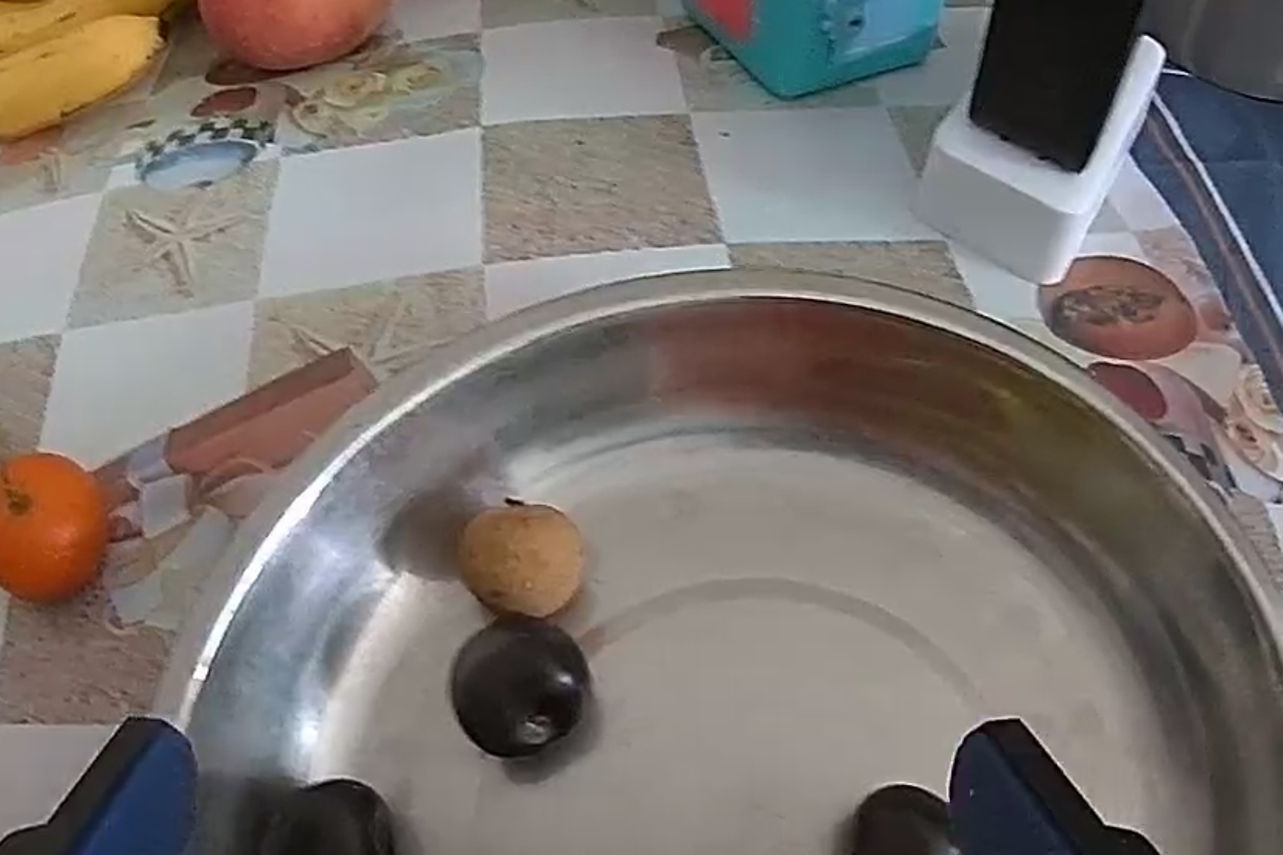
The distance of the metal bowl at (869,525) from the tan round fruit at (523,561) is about 0.080 metres.
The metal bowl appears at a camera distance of 0.210 metres.
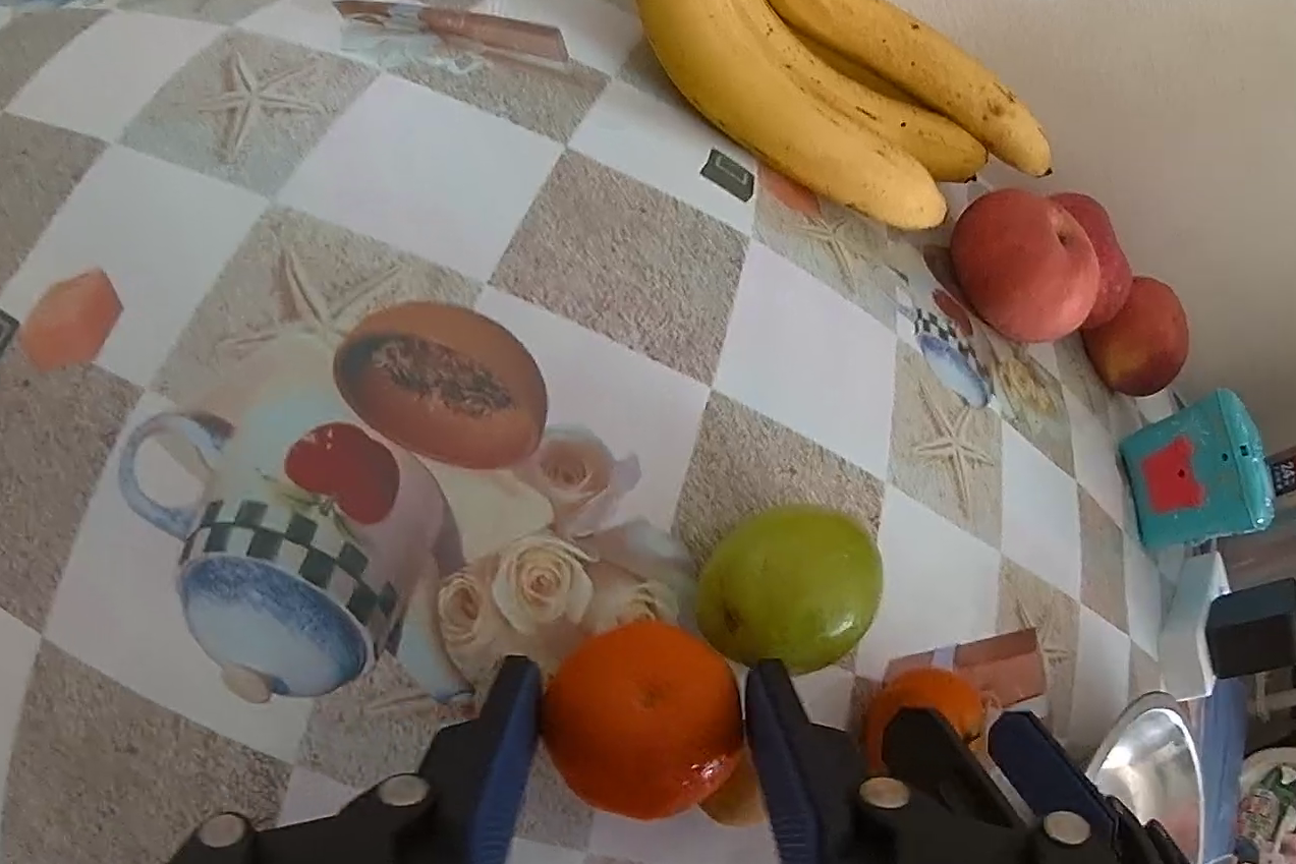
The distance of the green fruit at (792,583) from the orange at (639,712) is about 0.042 metres.
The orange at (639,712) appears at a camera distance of 0.108 metres.
